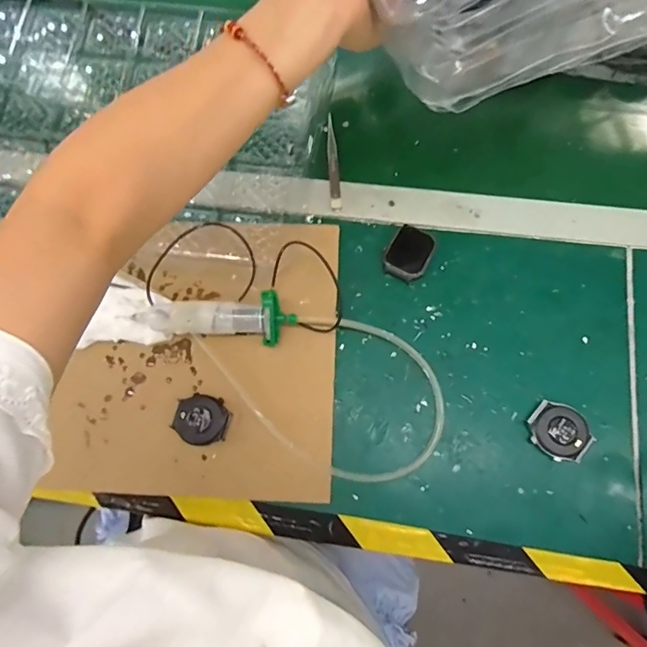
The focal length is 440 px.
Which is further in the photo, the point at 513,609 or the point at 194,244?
the point at 513,609

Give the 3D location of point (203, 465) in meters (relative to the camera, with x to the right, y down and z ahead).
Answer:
(-0.107, 0.126, 0.391)

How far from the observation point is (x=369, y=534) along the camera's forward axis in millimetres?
373

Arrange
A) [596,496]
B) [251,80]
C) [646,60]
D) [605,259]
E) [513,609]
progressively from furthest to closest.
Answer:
[513,609]
[646,60]
[605,259]
[596,496]
[251,80]

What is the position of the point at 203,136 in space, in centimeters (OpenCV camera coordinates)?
(-7.3, -11.4, 26.9)

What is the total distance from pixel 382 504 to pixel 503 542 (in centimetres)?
10.3

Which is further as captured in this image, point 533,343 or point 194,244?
point 194,244

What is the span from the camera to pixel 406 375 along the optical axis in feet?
1.34

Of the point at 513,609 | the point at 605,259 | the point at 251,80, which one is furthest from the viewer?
the point at 513,609

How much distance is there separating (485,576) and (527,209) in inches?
36.08

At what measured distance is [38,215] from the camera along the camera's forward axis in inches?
9.23

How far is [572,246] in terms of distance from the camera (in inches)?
16.82

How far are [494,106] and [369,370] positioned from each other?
1.596 feet

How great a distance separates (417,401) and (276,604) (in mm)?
214

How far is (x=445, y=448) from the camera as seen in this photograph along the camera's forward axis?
1.279 ft

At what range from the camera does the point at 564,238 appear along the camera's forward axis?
431 millimetres

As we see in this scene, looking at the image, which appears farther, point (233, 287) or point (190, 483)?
point (233, 287)

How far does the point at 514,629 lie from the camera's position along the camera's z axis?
3.283 ft

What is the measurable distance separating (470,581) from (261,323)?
947mm

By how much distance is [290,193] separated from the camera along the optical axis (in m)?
0.45

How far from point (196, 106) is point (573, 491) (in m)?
0.41

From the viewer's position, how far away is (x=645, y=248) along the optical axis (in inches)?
16.68

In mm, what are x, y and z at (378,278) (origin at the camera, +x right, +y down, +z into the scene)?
(54, -44, 433)
